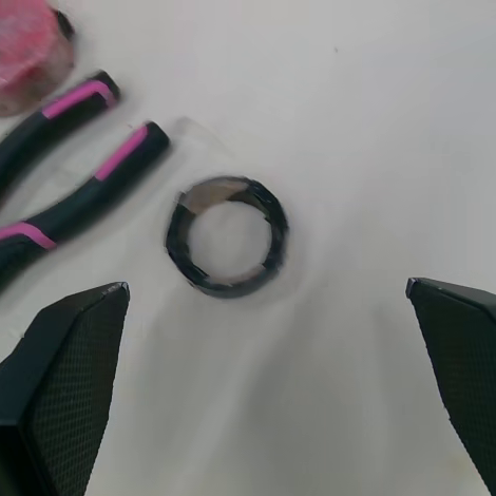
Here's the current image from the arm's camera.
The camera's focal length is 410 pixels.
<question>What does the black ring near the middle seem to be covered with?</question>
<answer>It seems to be covered with shiny black tape or plastic.</answer>
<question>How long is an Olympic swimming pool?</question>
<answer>50 metres</answer>
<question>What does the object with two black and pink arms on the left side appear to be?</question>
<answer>It looks like the handles of a hand tool, such as pliers.</answer>
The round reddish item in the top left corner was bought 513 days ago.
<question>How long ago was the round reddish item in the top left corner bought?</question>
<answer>513 days ago</answer>
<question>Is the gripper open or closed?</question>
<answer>It is open.</answer>
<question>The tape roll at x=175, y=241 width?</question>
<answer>The tape roll at x=175, y=241 is roughly 4.2 cm across.</answer>
